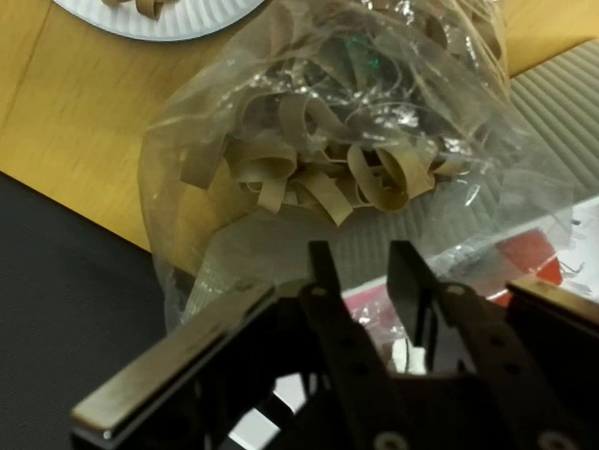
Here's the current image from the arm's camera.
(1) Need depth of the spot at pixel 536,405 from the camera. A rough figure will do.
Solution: Approximately 8 centimetres.
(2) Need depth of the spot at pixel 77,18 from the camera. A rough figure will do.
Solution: Approximately 33 centimetres.
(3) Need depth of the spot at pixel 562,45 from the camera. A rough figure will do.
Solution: Approximately 32 centimetres.
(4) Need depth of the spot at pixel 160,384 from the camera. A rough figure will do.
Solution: Approximately 9 centimetres.
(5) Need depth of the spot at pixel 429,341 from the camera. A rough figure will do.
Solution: Approximately 12 centimetres.
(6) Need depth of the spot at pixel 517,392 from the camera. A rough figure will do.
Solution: Approximately 9 centimetres.
